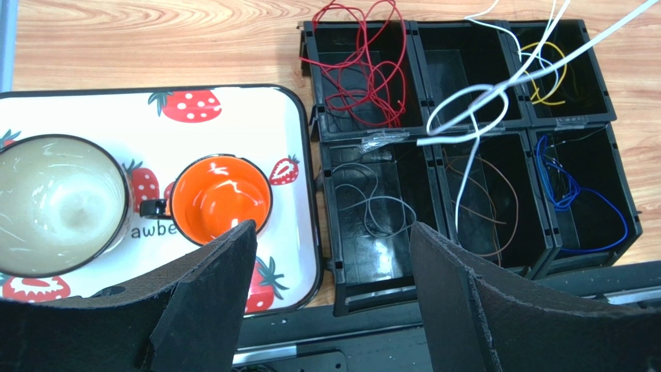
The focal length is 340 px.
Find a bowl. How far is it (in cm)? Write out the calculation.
Position in the image: (58, 202)
Opposite edges: (64, 135), (64, 273)
Size in the image = 273 - 135 = 138 px
Actual size ≈ 12.7 cm
Depth = focal length × actual size / size in the image = 340 × 12.7 / 138 = 31.3 cm
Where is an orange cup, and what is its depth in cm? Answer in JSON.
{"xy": [220, 194], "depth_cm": 37.1}
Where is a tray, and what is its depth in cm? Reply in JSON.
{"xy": [307, 155], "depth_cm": 40.4}
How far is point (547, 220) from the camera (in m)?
0.364
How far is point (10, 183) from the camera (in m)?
0.301
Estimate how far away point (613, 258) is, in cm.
40.7
